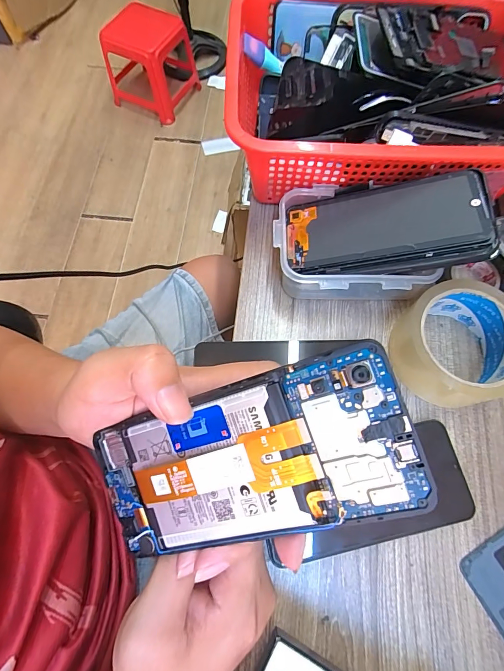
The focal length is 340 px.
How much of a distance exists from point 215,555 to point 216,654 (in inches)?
2.09

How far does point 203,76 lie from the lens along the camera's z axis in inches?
60.82

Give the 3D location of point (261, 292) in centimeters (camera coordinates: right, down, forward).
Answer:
(1.0, -4.2, 33.4)

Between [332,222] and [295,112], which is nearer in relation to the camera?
[332,222]

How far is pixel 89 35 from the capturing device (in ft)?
4.989

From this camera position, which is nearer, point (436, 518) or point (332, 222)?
point (436, 518)

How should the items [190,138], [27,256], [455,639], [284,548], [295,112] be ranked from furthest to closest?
[190,138], [27,256], [295,112], [455,639], [284,548]

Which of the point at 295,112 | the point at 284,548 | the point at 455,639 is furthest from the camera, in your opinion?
the point at 295,112

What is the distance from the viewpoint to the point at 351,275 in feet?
0.925

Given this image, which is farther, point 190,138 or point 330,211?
point 190,138

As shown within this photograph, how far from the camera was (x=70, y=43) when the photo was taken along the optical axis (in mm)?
1559

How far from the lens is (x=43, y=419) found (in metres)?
0.261

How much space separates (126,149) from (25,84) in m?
0.625

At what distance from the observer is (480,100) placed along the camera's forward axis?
257mm

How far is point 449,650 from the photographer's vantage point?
23.6cm

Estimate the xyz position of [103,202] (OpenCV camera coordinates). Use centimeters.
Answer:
(-54.2, -48.6, 128.7)

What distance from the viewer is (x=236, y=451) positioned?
0.164m

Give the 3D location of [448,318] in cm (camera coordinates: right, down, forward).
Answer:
(18.7, -1.6, 32.0)

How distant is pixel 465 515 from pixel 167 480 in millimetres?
230

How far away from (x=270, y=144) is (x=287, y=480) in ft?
0.800

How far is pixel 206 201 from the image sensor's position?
130.5 cm

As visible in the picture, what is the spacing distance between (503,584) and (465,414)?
12.3cm

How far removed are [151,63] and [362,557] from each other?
5.139 feet
